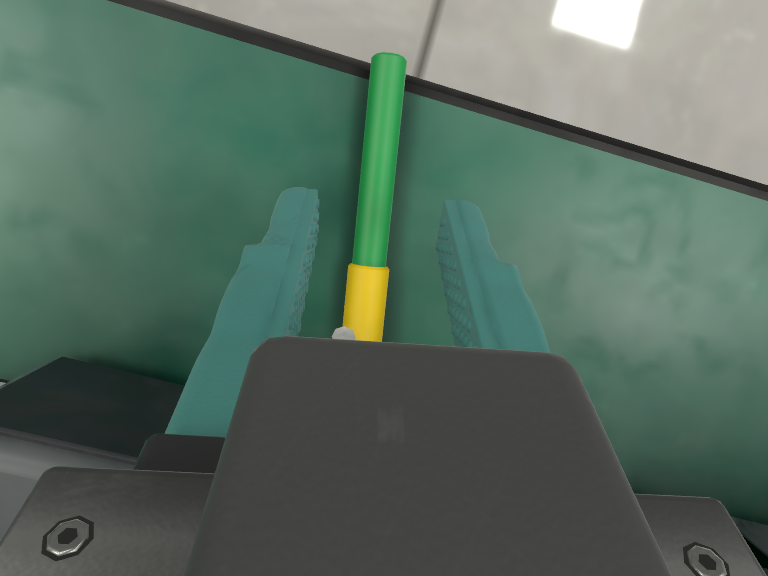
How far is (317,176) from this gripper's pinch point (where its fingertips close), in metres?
0.066

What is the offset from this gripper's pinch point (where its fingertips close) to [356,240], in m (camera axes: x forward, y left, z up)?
(0.051, 0.010, -0.002)

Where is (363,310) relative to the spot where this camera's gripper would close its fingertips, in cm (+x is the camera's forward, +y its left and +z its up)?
(5.0, 0.7, -3.0)

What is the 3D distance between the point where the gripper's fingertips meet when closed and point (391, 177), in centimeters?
5.2

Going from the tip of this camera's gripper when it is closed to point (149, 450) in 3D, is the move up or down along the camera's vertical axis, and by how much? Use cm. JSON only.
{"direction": "down", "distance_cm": 4.4}

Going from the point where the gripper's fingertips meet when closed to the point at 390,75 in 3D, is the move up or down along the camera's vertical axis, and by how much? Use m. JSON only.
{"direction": "up", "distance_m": 0.060}

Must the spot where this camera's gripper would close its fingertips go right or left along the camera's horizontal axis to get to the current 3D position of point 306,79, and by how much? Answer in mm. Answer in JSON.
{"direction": "left", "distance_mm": 30}

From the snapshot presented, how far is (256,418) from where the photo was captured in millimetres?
42

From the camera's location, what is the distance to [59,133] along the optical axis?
21.5 centimetres

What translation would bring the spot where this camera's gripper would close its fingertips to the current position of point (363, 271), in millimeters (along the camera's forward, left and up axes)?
(48, 7, -15)

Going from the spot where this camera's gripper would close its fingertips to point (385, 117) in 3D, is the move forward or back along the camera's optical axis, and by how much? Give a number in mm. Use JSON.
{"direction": "forward", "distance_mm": 41}

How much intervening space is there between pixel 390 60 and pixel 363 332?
10.6 centimetres

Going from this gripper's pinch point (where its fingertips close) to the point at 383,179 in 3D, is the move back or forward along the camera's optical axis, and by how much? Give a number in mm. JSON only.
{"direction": "forward", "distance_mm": 45}

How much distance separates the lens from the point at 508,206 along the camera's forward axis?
230 millimetres

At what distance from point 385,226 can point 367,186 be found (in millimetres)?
17

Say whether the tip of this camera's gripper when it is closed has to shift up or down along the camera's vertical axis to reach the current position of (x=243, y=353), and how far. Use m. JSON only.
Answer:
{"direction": "down", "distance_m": 0.033}

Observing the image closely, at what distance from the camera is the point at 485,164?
22.7cm

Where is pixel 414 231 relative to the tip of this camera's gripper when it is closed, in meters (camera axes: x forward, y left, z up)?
(0.062, -0.014, 0.003)

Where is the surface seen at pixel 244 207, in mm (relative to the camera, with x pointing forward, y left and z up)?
(223, 58, 33)
